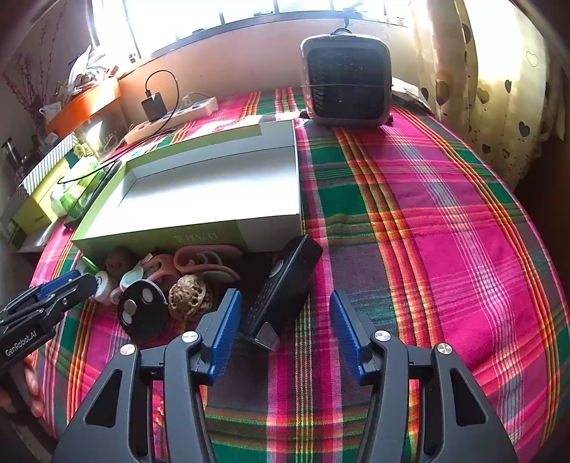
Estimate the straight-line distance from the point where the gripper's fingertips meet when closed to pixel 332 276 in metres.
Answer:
0.03

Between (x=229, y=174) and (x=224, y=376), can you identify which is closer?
(x=224, y=376)

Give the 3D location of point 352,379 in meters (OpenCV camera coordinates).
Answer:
(0.037, 0.074, 0.095)

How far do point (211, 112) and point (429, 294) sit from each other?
0.49m

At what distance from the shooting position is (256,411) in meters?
0.09

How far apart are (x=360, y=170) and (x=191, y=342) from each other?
0.646 feet

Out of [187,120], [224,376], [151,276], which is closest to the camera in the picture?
[224,376]

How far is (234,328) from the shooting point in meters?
0.10

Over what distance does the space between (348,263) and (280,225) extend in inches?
2.05

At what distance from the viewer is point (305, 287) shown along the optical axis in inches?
4.99

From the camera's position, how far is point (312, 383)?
0.320 ft

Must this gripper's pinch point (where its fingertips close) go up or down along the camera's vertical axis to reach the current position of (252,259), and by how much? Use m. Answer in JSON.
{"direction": "up", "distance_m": 0.022}

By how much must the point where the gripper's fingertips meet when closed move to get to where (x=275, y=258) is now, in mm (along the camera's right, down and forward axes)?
(-7, -23, 21)

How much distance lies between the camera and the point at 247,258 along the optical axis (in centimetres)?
15.3

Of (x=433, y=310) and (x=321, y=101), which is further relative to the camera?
(x=321, y=101)

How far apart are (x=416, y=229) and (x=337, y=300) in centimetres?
9.6

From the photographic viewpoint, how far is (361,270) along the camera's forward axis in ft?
0.44

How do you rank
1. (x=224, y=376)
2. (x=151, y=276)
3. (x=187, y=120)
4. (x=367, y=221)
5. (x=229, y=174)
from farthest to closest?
(x=187, y=120), (x=229, y=174), (x=367, y=221), (x=151, y=276), (x=224, y=376)

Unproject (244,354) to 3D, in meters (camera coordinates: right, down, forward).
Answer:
(-0.022, 0.066, 0.112)

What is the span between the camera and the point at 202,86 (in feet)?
1.53

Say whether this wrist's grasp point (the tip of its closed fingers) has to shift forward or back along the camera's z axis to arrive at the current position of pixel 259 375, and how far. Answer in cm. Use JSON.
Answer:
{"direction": "back", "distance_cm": 2.6}

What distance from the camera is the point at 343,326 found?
0.09 meters

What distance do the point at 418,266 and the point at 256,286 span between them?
11.1 centimetres

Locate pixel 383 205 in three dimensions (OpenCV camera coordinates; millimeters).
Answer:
(82, -27, 166)

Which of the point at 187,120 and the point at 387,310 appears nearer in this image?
the point at 387,310

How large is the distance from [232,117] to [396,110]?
30.1 centimetres

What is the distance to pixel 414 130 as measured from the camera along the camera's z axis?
25.2 centimetres
